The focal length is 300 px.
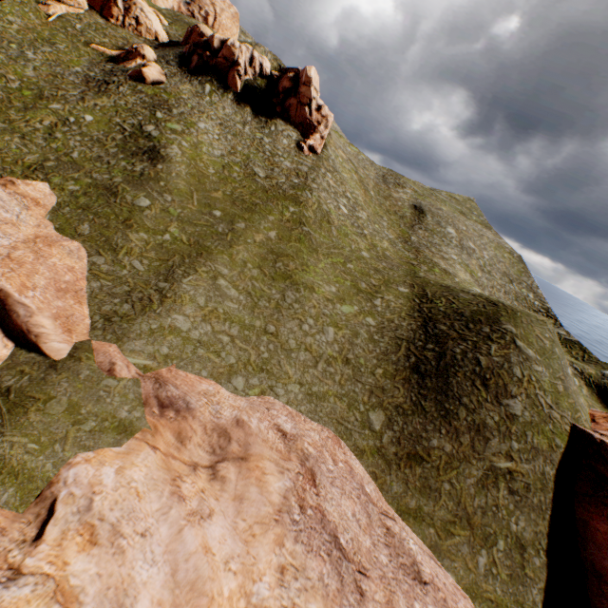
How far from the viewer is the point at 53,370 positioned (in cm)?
1619

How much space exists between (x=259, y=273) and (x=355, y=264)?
39.7ft

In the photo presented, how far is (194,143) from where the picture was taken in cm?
3503

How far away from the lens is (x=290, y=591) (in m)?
12.8

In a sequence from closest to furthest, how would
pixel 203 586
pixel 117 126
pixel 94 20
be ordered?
1. pixel 203 586
2. pixel 117 126
3. pixel 94 20

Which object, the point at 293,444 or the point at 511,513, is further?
the point at 511,513

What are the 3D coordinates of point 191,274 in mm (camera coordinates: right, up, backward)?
(-8853, 2353, -23906)

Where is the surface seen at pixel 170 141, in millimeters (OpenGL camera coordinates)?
(-14654, 17887, -33375)

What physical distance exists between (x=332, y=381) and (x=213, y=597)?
13646mm

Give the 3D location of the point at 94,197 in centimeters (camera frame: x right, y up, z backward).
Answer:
(-1817, 927, -2638)

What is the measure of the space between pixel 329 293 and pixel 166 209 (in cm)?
1690

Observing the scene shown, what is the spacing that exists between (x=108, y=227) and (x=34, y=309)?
32.7ft

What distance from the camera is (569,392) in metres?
25.5

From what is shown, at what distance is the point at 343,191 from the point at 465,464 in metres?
36.1

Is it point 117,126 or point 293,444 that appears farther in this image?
point 117,126

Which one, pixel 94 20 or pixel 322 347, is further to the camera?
pixel 94 20

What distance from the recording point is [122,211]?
26.1 meters

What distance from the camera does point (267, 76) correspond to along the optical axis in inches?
1821

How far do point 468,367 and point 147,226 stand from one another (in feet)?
96.0

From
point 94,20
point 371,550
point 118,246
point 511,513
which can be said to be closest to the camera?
point 371,550

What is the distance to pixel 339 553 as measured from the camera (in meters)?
14.5

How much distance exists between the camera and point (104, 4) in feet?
159

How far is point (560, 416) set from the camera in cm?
2409
